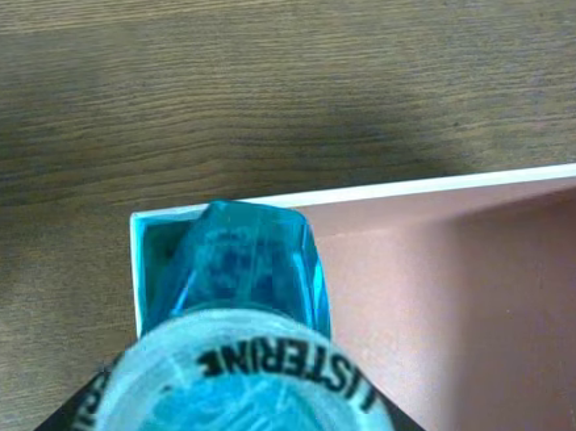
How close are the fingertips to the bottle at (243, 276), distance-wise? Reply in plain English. From the end effector fingertips to the bottle at (243, 276) it is 1.3 inches.
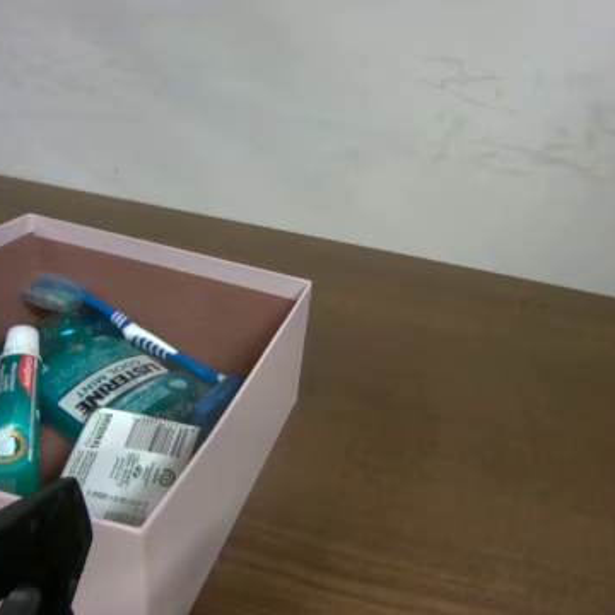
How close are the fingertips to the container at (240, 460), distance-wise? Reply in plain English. From the end effector fingertips to the container at (240, 460) it is 7.4 inches.
